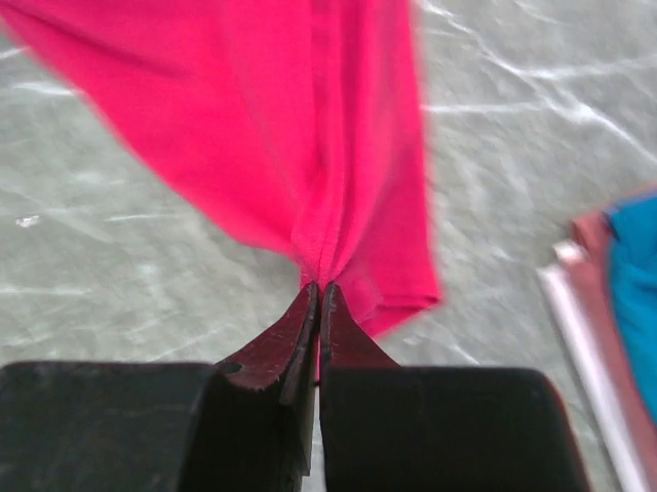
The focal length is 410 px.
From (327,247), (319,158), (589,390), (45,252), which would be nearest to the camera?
(327,247)

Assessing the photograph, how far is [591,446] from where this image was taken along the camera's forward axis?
302 mm

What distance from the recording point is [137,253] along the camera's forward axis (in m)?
0.260

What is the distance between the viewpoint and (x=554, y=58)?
253 mm

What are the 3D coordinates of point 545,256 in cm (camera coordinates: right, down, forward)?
(14.3, 0.9, 27.4)

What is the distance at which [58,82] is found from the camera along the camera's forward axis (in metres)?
0.241

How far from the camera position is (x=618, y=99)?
0.851 feet

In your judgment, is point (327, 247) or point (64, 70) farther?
point (64, 70)

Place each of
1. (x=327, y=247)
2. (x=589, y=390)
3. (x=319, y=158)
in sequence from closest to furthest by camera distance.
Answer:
(x=327, y=247)
(x=319, y=158)
(x=589, y=390)

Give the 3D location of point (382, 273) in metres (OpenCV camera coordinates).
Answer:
(0.028, 0.018, 0.245)

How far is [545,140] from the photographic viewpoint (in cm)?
26.2

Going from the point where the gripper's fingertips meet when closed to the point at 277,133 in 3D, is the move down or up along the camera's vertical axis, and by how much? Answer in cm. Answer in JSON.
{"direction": "up", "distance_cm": 7.7}

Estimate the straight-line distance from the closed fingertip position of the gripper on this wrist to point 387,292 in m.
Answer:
0.107

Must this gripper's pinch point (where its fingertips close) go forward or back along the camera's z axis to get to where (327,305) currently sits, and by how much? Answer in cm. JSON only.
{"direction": "back", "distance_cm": 3.0}

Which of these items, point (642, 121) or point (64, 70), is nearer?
point (64, 70)

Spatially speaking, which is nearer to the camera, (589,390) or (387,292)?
(387,292)

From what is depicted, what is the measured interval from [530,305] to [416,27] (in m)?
0.199

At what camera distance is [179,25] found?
231 mm

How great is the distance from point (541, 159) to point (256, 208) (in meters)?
0.187

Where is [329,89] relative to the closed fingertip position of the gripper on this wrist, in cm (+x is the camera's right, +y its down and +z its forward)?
(0.1, -9.5, 5.2)

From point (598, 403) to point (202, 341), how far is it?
0.911 feet

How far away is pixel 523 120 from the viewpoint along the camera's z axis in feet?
0.849

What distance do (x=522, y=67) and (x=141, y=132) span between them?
0.240m

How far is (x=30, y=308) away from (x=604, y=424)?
0.403 metres

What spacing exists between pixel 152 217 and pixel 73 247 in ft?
0.181

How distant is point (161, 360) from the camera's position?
0.273 m

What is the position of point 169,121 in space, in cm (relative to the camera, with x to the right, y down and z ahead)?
(-10.0, -7.4, 24.1)
